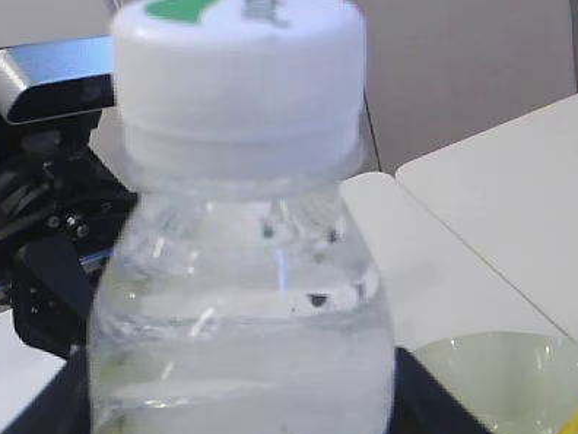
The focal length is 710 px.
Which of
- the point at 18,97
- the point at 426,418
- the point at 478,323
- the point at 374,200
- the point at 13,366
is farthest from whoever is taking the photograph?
the point at 374,200

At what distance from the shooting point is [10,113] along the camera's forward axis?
317 millimetres

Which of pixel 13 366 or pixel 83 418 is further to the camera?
pixel 13 366

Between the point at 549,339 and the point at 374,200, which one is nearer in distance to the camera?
the point at 549,339

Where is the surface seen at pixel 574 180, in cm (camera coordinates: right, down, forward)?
(29.8, -3.8, 77.5)

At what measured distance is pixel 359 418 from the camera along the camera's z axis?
0.102 metres

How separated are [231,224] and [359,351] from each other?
0.026 meters

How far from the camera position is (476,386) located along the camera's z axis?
0.533 m

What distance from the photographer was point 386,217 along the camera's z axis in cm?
81.0

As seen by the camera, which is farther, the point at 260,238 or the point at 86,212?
the point at 86,212

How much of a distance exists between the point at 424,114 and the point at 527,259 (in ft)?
3.063

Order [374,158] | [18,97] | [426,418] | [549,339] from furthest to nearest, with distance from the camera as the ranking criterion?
1. [374,158]
2. [549,339]
3. [18,97]
4. [426,418]

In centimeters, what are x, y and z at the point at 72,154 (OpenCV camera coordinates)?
(-10.5, -3.0, 34.0)

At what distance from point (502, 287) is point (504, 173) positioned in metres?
0.201

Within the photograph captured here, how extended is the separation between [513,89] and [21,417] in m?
1.605

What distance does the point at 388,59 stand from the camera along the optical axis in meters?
1.504

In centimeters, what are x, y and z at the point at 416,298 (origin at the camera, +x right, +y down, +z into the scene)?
(11.9, 7.7, 68.0)

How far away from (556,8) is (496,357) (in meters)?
1.167

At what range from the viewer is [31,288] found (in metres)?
0.297

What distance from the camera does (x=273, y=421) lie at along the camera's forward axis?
101 mm

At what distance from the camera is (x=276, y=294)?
105mm

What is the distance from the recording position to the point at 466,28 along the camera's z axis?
149.6cm

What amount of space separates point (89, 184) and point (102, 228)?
0.072 feet
